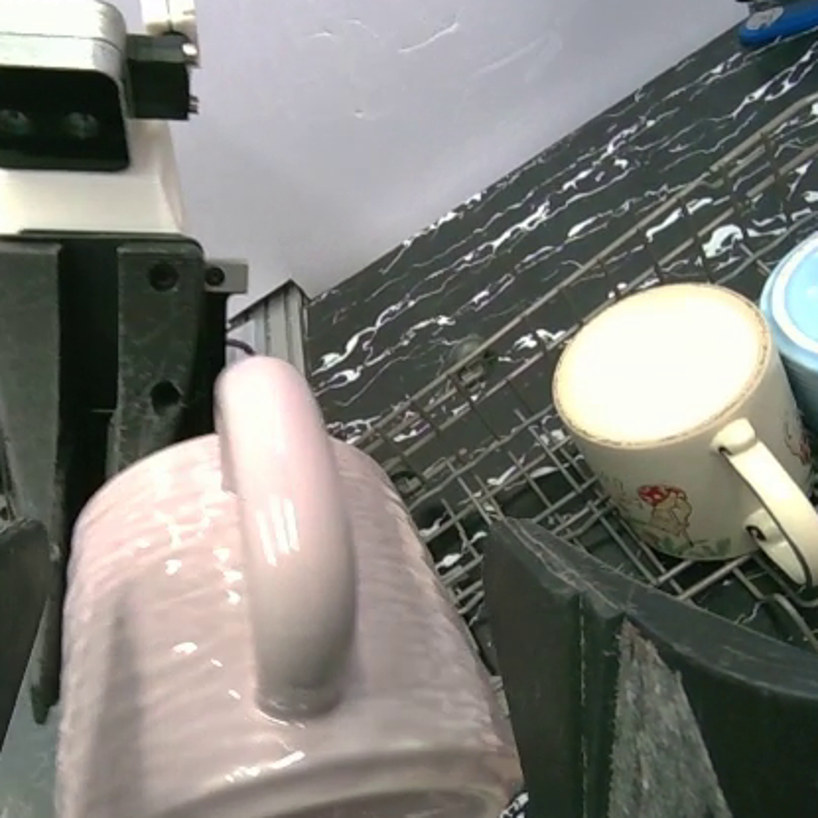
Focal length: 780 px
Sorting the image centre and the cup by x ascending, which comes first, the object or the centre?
the centre
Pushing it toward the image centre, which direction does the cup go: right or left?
left
